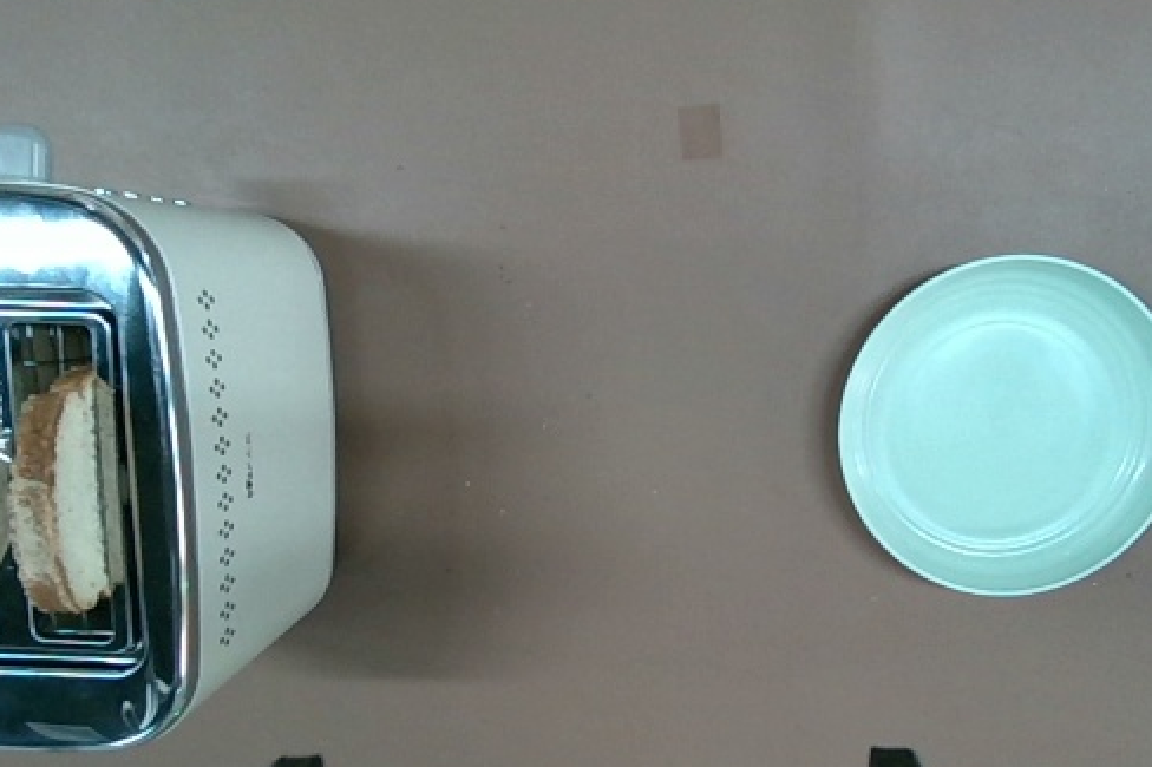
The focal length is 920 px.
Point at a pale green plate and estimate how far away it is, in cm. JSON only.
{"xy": [1013, 423], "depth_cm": 53.7}
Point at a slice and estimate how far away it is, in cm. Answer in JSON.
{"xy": [64, 489], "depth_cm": 35.3}
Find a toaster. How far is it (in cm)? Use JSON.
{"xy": [31, 277], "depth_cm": 36.5}
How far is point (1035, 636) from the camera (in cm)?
56.4
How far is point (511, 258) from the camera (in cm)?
53.9
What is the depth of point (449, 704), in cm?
58.5
